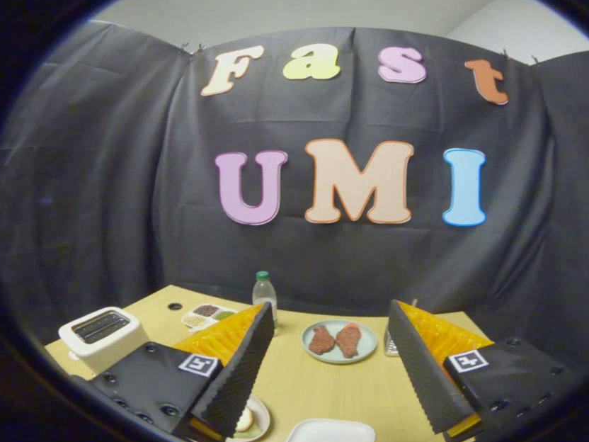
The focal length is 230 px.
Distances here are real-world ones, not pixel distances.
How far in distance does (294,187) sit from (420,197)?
0.42 m

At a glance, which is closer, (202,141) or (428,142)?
(428,142)

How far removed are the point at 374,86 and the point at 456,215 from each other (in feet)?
1.96

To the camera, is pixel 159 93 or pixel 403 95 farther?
pixel 159 93

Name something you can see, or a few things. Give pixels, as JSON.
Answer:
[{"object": "white tray", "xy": [331, 441]}]

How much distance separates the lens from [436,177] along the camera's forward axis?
64.4 centimetres

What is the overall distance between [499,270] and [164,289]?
1.31 metres

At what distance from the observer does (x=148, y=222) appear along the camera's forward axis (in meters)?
0.89

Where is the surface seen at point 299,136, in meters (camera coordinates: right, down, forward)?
(0.010, -0.328, 0.741)

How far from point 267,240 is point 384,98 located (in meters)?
0.70

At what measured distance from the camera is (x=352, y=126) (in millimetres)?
690

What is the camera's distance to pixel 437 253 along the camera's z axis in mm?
675

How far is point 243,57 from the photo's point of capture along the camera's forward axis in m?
0.76

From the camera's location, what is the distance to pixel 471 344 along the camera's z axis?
6.4 cm

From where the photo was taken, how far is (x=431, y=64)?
0.57m

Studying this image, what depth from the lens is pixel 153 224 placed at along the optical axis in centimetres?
92.3

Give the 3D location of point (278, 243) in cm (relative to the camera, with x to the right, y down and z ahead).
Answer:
(-5.7, 8.9, 81.3)
